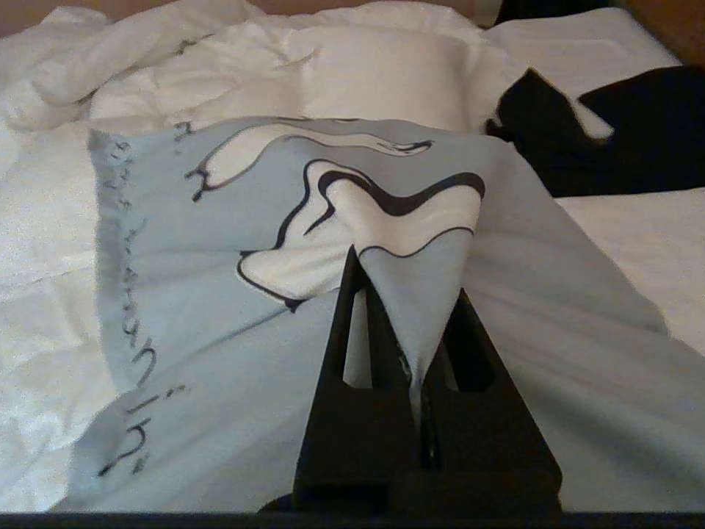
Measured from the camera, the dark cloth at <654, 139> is 35.8 inches away.
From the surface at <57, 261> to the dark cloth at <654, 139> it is 47.0 inches.
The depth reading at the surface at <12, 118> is 40.6 inches.
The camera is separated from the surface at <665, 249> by 27.3 inches.
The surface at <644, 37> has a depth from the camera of 47.3 inches.
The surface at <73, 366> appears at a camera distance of 31.3 inches.
